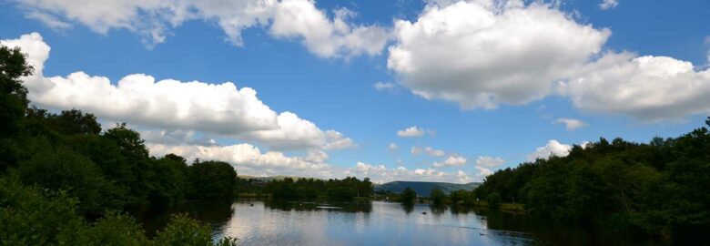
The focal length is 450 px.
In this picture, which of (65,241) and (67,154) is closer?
(65,241)

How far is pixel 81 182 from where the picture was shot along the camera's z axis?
48.2 metres

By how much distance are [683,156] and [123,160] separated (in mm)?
80192

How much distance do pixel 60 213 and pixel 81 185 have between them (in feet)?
117

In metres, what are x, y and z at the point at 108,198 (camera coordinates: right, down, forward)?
(-32.22, 9.83, 58.81)

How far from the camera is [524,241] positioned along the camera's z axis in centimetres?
5934

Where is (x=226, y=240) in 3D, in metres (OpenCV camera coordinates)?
(-3.22, 2.94, 11.22)

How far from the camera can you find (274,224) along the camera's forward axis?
71312 millimetres

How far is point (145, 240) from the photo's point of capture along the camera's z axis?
44.9 ft

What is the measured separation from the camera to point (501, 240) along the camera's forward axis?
6166 cm

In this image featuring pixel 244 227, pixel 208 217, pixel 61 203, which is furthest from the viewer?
pixel 208 217

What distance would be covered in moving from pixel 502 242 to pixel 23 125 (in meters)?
59.1

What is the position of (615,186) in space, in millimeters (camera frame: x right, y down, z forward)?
(44428, 10777, 76562)

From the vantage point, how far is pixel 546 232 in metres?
71.2

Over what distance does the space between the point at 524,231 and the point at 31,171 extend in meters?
67.4

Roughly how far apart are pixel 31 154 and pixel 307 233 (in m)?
33.5

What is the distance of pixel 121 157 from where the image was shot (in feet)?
248

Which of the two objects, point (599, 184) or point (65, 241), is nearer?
point (65, 241)

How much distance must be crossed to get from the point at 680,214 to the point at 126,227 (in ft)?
179

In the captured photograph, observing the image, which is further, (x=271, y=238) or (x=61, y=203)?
(x=271, y=238)

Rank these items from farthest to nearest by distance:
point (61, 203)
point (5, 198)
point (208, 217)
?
1. point (208, 217)
2. point (5, 198)
3. point (61, 203)

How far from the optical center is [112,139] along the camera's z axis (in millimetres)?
79562

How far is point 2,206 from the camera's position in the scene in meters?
20.8
